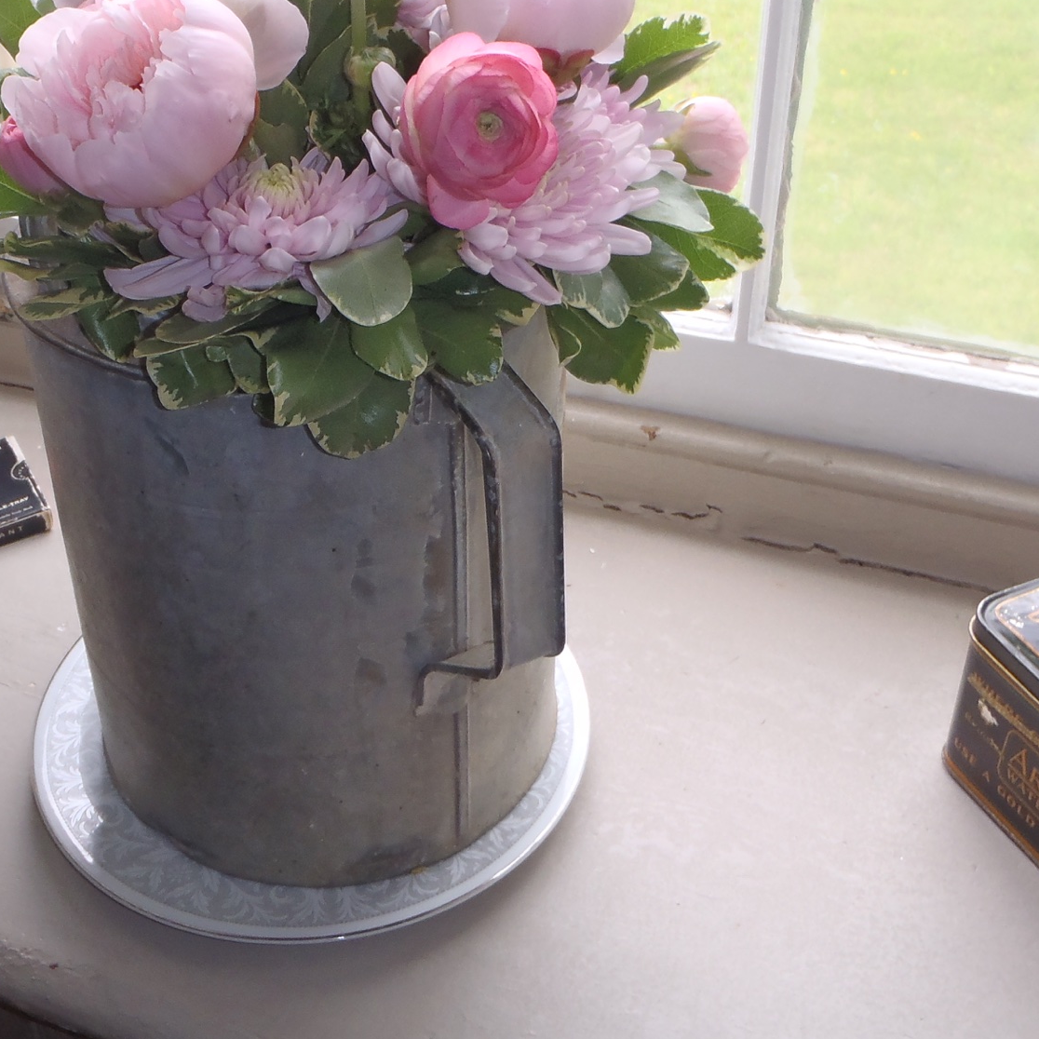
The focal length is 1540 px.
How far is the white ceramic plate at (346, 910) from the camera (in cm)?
57.3
